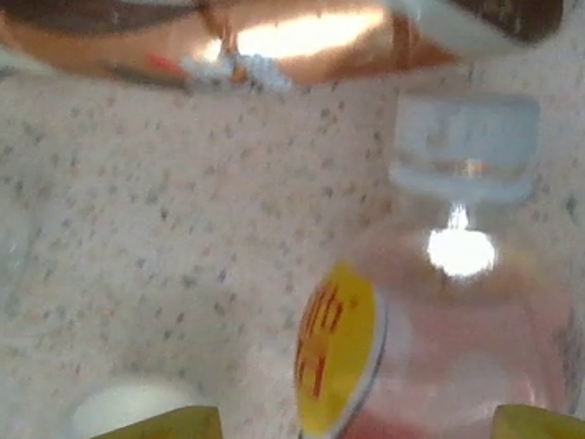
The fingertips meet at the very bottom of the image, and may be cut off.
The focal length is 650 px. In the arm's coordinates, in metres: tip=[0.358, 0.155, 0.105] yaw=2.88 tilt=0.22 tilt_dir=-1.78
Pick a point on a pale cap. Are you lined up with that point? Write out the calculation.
Pale cap: pixel (467, 142)
Going straight down, the gripper lands at: (356, 328)
Error right in the image ≈ 0.022 m
Error up in the image ≈ 0.037 m
Image right, in the arm's axes = (cos(yaw), sin(yaw)) = (cos(2.88), sin(2.88)) = (-0.966, 0.259)
Image up, in the arm's axes = (-sin(yaw), cos(yaw)) = (-0.259, -0.966)
Move = error right × image right + error up × image up = 0.022 × (-0.966, 0.259) + 0.037 × (-0.259, -0.966) = (-0.031, -0.030) m
Target = tip + move = (0.358, 0.155) + (-0.031, -0.030) = (0.327, 0.125) m
Length of the move = √((-0.031)² + (-0.030)²) = 0.043 m
Lined up (within 0.02 m)? 0.043 ≥ 0.02, so no
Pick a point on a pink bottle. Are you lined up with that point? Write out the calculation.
Pink bottle: pixel (434, 357)
Going straight down, the gripper lands at: (356, 328)
Error right in the image ≈ 0.015 m
Error up in the image ≈ -0.003 m
Image right, in the arm's axes = (cos(yaw), sin(yaw)) = (cos(2.88), sin(2.88)) = (-0.966, 0.259)
Image up, in the arm's axes = (-sin(yaw), cos(yaw)) = (-0.259, -0.966)
Move = error right × image right + error up × image up = 0.015 × (-0.966, 0.259) + (-0.003) × (-0.259, -0.966) = (-0.014, 0.007) m
Target = tip + move = (0.358, 0.155) + (-0.014, 0.007) = (0.344, 0.162) m
Length of the move = √((-0.014)² + 0.007²) = 0.016 m
Lined up (within 0.02 m)? 0.016 < 0.02, so yes
